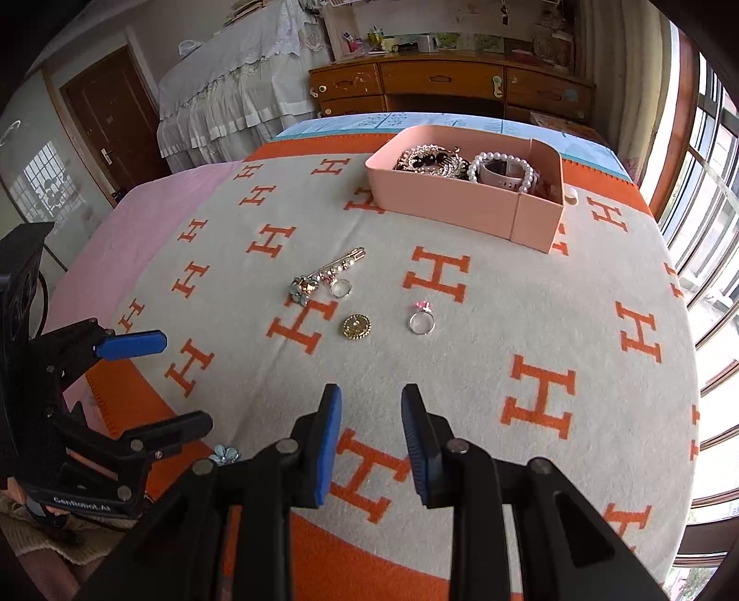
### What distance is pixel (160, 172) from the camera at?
about 67.9 inches

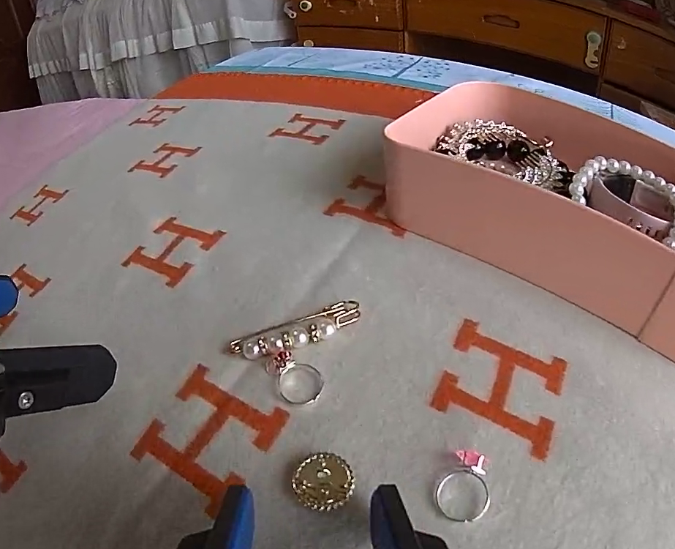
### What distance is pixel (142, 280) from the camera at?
about 8.2 inches

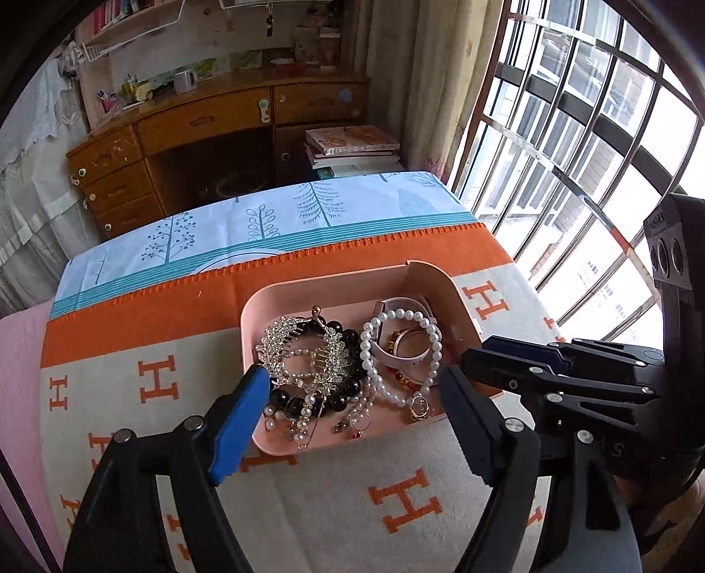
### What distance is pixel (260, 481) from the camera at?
about 6.4 inches

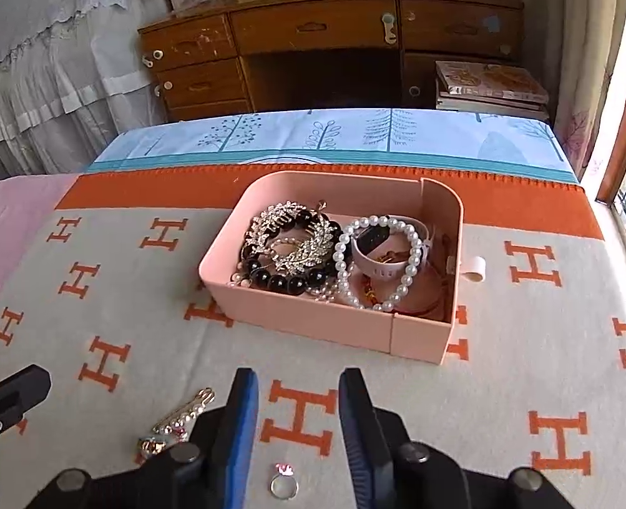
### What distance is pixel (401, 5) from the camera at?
about 33.3 inches

